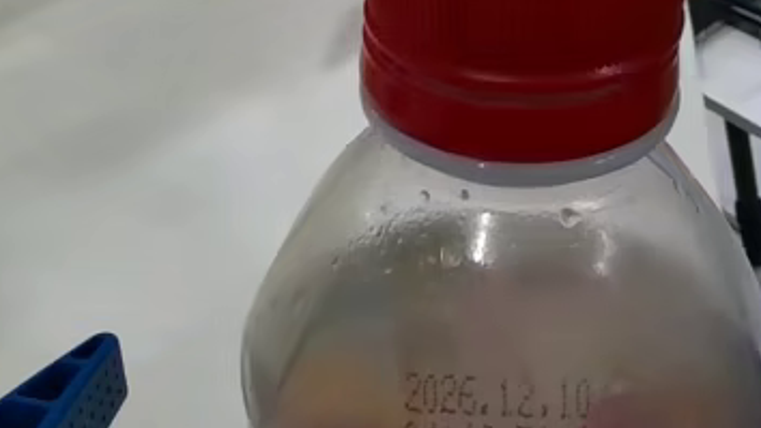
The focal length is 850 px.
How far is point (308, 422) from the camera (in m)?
0.088
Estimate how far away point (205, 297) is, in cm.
31.8
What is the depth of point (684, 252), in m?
0.088
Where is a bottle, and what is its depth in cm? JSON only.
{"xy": [510, 325], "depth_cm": 8.0}
